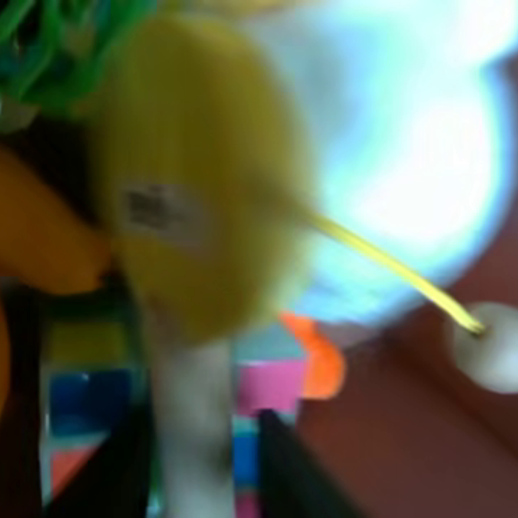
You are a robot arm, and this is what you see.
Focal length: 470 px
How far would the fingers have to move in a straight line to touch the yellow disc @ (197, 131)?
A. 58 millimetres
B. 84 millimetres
A
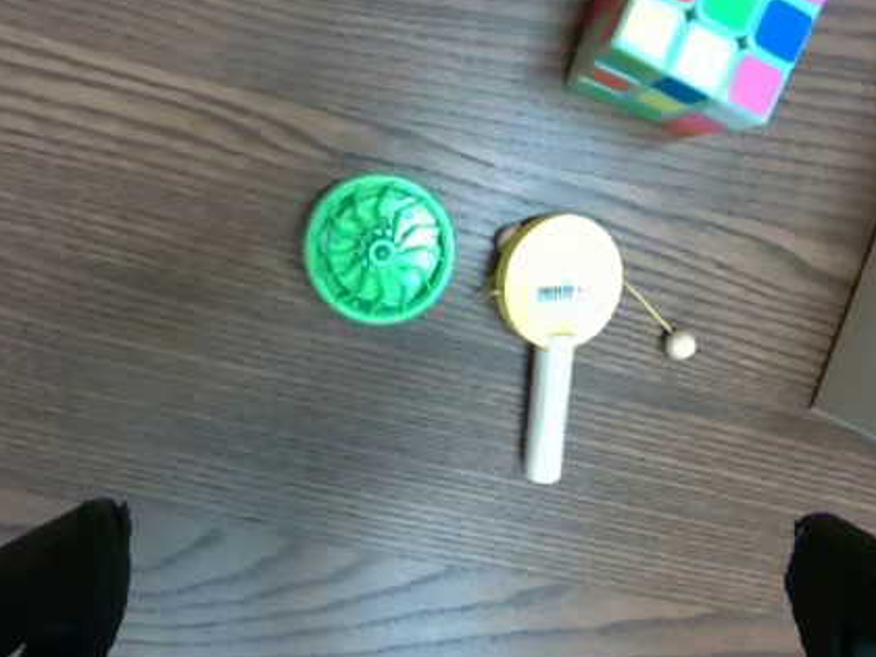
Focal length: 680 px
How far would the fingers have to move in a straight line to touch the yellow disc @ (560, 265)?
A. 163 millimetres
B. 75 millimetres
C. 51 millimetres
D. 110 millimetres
A
